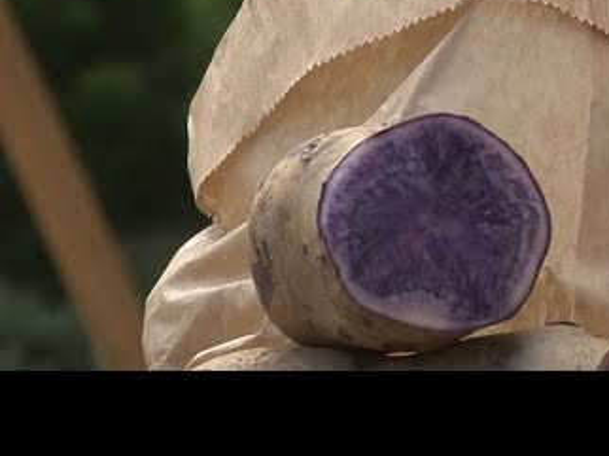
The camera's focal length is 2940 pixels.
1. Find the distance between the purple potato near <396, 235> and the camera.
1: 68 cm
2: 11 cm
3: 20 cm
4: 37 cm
1
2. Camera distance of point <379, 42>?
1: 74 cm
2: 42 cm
1
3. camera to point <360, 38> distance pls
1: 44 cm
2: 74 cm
2
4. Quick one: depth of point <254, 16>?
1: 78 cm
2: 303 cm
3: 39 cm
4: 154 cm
1
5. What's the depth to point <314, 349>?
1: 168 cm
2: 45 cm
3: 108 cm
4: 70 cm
4
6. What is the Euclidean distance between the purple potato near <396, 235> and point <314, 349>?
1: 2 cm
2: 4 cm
2
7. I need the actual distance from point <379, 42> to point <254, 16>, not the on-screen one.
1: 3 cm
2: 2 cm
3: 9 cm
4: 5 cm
4
